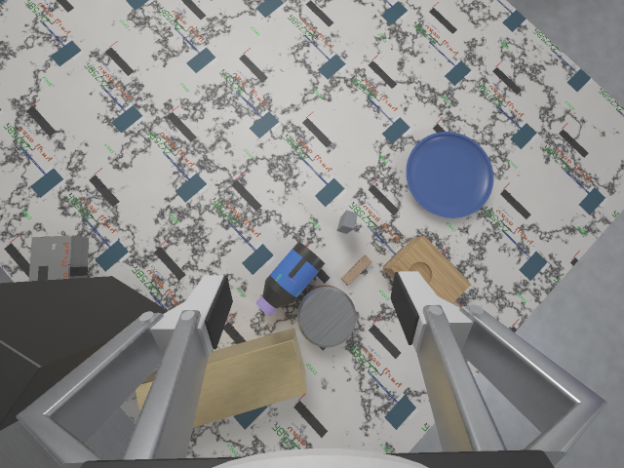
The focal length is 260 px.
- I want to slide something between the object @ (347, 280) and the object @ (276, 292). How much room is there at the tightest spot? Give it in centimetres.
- 3.7 centimetres
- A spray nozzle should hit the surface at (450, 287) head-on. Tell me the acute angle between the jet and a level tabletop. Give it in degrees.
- 90°
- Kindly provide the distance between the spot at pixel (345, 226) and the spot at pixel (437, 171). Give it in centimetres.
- 20.1 centimetres
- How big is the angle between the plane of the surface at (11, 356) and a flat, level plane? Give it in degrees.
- 1°
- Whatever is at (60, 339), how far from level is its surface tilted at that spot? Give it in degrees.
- 90°
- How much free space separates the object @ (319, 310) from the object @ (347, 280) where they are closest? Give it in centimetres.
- 1.2 centimetres
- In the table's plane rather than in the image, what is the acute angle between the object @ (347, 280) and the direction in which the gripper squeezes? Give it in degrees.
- 43°
